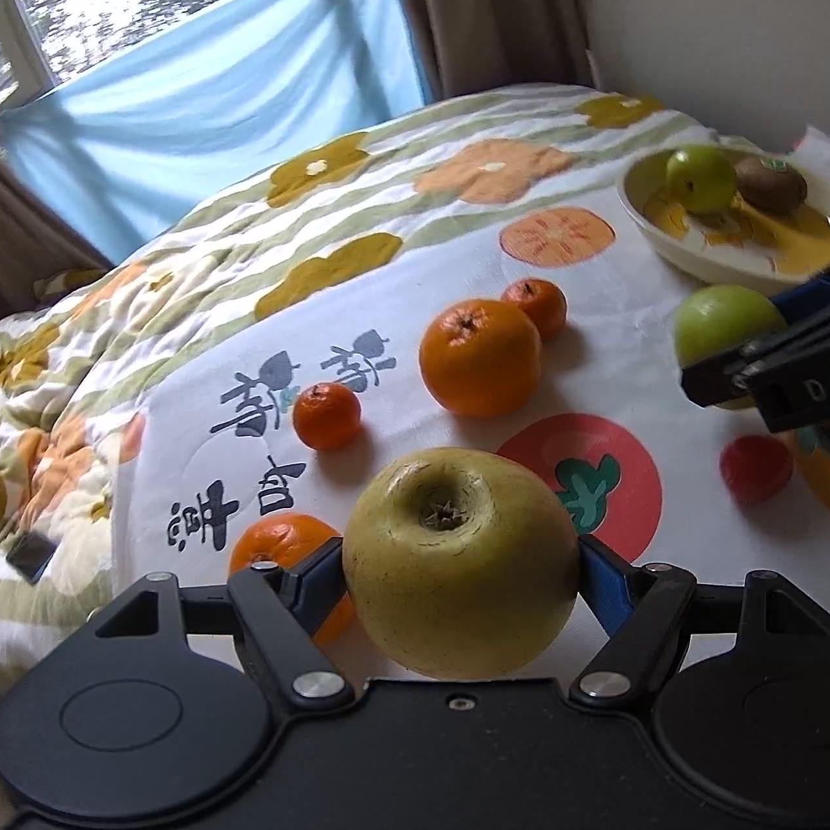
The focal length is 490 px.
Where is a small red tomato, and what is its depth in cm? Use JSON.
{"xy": [757, 469], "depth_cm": 17.6}
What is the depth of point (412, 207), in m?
0.763
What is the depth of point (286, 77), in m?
1.114
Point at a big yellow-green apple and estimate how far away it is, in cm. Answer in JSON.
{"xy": [458, 557], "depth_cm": 11.0}
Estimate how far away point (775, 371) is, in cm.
10.9
